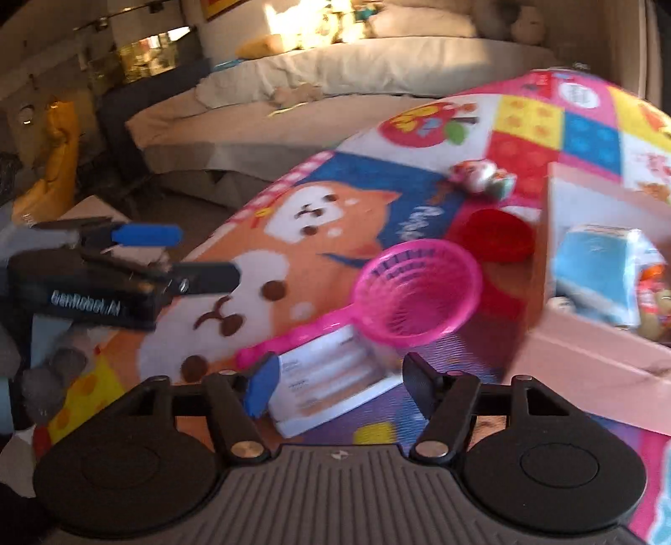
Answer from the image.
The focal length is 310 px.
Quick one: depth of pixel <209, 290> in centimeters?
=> 15.6 cm
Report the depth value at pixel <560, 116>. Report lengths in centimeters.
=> 30.5 cm
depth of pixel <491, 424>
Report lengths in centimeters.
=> 13.2 cm
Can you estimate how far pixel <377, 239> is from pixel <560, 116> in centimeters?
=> 33.4 cm
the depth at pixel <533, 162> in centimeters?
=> 30.2 cm
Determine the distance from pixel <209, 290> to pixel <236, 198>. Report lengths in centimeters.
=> 120.9 cm
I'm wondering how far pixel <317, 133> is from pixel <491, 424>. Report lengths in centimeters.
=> 86.4 cm
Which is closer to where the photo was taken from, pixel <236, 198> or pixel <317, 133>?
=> pixel <317, 133>
